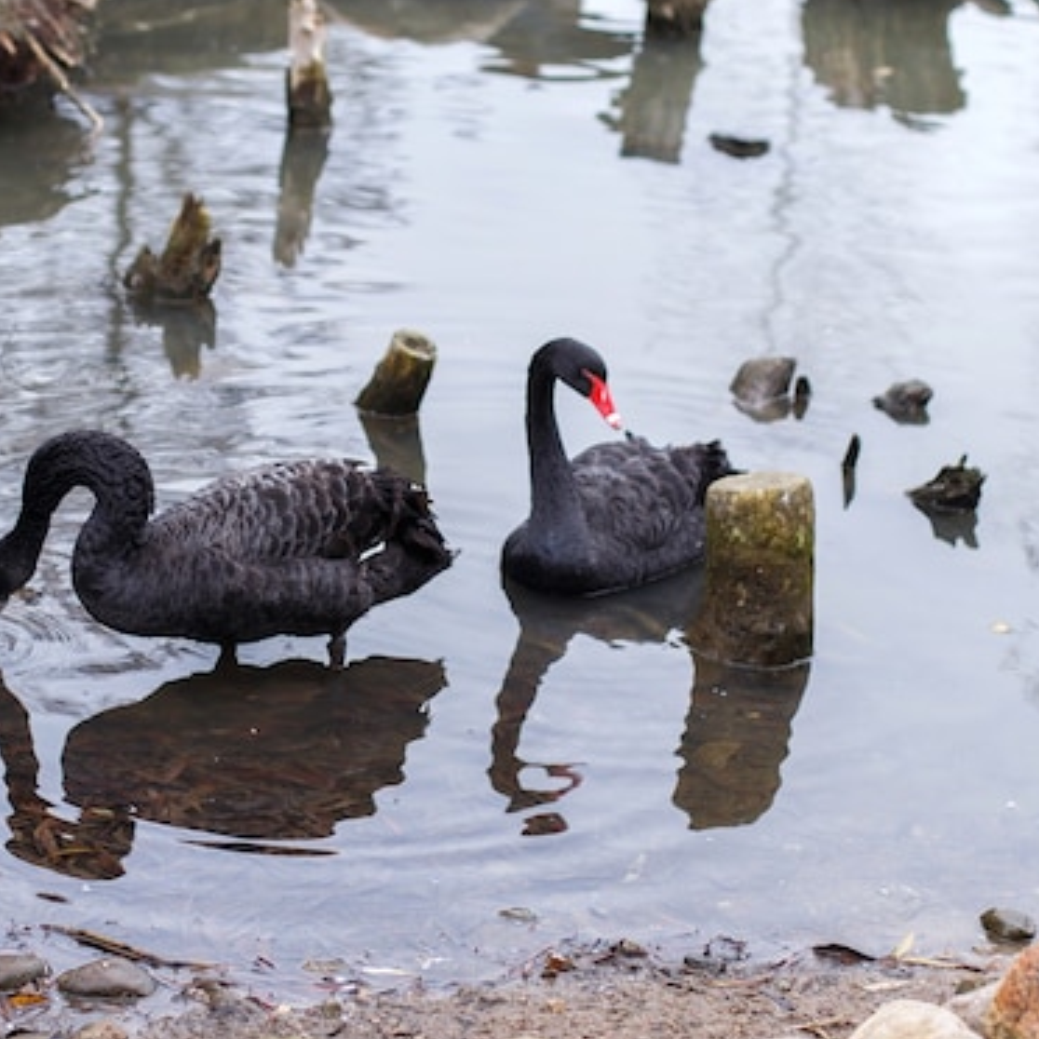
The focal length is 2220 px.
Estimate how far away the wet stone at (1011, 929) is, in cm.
527.3
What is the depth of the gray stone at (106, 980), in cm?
476.6
